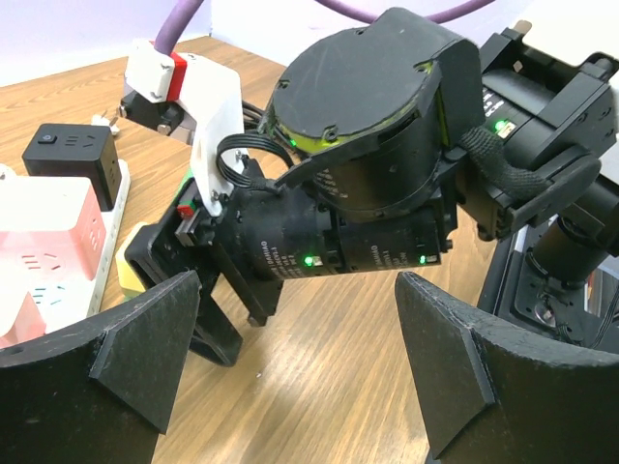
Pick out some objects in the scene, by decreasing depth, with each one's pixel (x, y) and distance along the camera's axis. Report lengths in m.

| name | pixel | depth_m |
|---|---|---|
| black box | [61, 150] | 0.320 |
| pink block | [53, 229] | 0.260 |
| pink block | [21, 321] | 0.237 |

